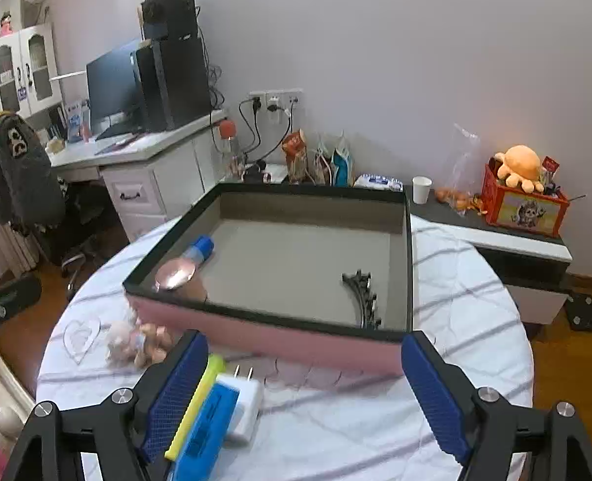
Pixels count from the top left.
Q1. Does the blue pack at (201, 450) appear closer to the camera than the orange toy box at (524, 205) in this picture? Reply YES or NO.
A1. YES.

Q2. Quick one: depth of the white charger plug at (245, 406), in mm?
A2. 205 millimetres.

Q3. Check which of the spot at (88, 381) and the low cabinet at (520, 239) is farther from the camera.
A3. The low cabinet at (520, 239).

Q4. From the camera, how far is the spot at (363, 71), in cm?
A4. 102.2 centimetres.

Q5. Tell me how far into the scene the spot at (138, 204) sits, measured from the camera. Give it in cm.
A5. 104.1 centimetres.

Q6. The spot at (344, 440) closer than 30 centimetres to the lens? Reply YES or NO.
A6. YES.

